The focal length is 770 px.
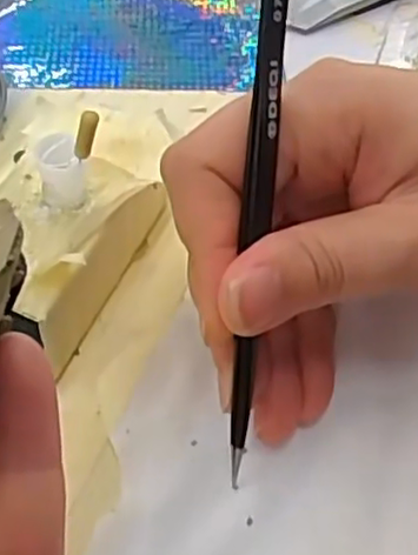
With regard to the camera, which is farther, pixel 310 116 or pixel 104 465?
pixel 104 465

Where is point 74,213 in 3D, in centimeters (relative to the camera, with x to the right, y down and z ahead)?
(-3.6, -1.7, 20.6)

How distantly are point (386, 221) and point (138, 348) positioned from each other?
0.263 feet

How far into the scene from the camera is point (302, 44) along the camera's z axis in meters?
0.32

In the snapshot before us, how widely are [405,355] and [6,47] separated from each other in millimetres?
198

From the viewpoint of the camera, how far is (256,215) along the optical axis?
17.7cm

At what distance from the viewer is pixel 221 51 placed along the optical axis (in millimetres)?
305

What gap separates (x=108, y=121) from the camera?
229mm

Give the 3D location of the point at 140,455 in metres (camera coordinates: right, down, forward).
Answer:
(-0.018, 0.046, 0.200)

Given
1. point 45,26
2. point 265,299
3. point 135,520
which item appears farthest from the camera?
point 45,26

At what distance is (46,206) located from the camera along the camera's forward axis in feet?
0.68

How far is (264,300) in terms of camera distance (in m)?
0.17

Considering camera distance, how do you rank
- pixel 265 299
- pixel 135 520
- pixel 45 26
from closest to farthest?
pixel 265 299
pixel 135 520
pixel 45 26

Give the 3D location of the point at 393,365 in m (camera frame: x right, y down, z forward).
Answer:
(0.052, 0.025, 0.221)

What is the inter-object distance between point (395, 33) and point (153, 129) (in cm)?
14.9

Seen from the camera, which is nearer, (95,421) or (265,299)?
(265,299)

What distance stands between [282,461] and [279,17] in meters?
0.11

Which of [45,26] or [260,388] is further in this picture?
[45,26]

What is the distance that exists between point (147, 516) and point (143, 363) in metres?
0.04

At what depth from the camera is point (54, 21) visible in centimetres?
31.1

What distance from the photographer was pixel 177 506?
0.631 ft

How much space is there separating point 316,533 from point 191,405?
0.05 m

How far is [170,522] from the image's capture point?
0.622ft
